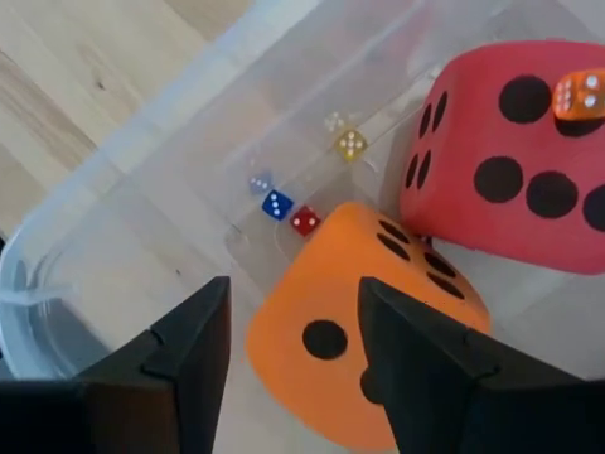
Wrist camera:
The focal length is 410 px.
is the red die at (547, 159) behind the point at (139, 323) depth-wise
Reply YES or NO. NO.
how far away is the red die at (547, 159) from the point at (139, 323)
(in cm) Looks like 23.7 cm.
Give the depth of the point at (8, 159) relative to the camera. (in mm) It's about 254 mm away.
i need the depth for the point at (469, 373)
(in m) I'd say 0.063 m.
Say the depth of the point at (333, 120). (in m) Looks like 0.239 m.
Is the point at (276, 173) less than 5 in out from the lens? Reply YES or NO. NO.
